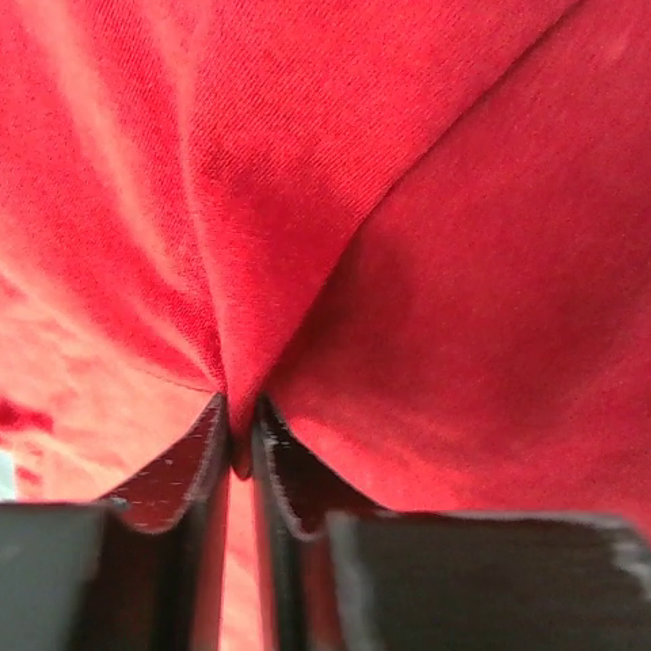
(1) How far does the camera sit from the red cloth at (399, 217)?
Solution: That's 0.10 m.
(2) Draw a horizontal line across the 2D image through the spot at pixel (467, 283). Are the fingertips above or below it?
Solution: In the 2D image, the fingertips are below the spot at pixel (467, 283).
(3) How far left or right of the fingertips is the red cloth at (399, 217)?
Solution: Approximately 0.03 m to the right.
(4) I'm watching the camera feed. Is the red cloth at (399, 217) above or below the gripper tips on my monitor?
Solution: The red cloth at (399, 217) appears above the gripper tips in the picture.
